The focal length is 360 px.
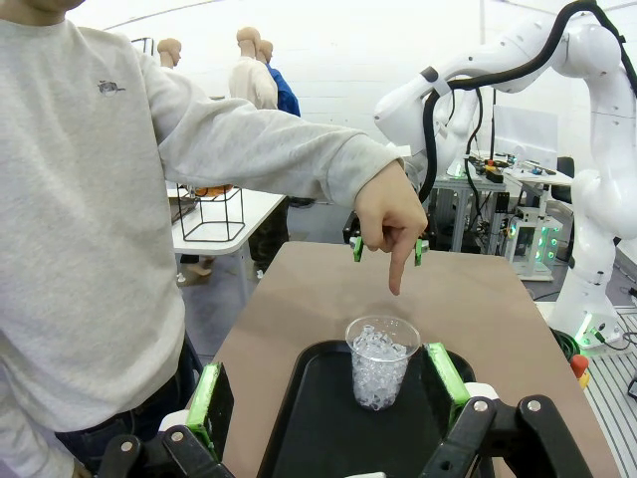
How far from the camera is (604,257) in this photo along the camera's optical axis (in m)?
0.64

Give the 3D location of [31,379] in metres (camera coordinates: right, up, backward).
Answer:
(-0.343, -0.141, -0.297)

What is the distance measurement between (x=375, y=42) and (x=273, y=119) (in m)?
3.78

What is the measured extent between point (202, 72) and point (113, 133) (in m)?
3.93

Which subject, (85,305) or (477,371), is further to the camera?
(477,371)

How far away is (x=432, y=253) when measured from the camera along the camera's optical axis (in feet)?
2.94

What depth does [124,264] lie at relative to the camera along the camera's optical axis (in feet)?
1.30

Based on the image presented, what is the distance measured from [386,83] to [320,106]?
0.79 meters

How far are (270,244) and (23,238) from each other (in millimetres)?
2007

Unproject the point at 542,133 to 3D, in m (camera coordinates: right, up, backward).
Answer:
(1.379, 0.794, -1.911)

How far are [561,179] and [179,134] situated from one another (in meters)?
2.58

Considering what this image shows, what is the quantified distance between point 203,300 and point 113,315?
1.92 meters

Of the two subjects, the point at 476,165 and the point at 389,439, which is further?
the point at 476,165

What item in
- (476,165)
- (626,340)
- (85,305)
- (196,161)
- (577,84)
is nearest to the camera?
(85,305)

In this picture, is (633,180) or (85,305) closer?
(85,305)

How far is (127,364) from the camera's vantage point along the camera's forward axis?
1.336 ft

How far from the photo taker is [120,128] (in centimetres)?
36.8

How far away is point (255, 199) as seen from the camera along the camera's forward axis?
49.35 inches

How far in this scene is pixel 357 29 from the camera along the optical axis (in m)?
3.40

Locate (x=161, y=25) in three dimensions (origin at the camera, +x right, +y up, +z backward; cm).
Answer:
(-192.0, 270.9, -324.4)

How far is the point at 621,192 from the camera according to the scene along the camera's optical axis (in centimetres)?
52.4

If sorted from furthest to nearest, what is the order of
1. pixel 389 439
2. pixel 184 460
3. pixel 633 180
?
pixel 633 180 > pixel 389 439 > pixel 184 460

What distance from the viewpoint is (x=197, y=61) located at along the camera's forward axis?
348.7 cm
